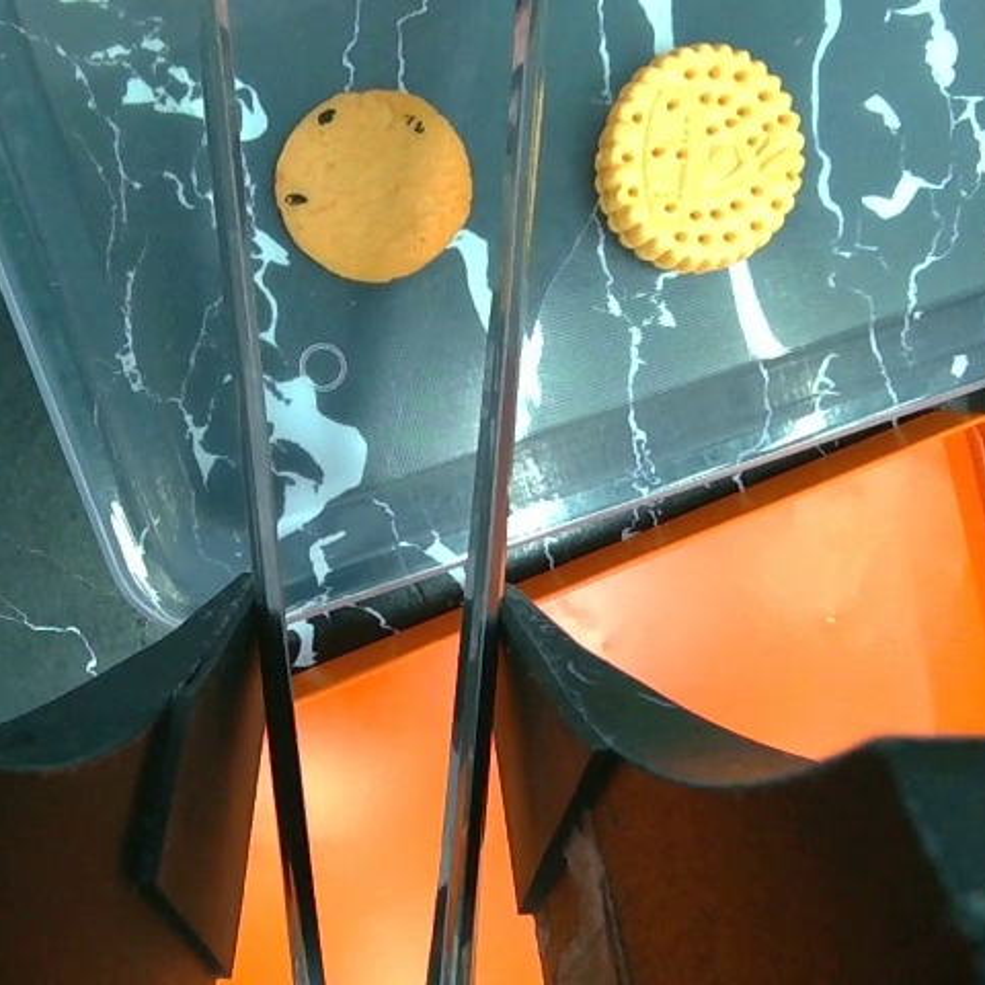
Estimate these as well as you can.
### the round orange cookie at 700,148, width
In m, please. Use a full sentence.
The real width of the round orange cookie at 700,148 is roughly 0.047 metres.

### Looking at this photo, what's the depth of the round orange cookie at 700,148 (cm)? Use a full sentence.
The round orange cookie at 700,148 appears at a camera distance of 17.6 centimetres.

